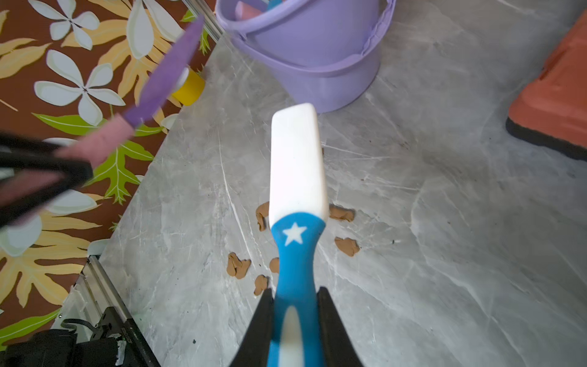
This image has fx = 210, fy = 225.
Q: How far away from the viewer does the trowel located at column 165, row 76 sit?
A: 7.2 inches
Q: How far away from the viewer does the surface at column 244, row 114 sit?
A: 18.1 inches
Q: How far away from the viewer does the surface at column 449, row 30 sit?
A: 11.9 inches
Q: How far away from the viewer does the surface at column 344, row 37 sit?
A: 9.2 inches
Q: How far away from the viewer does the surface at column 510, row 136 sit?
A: 8.8 inches
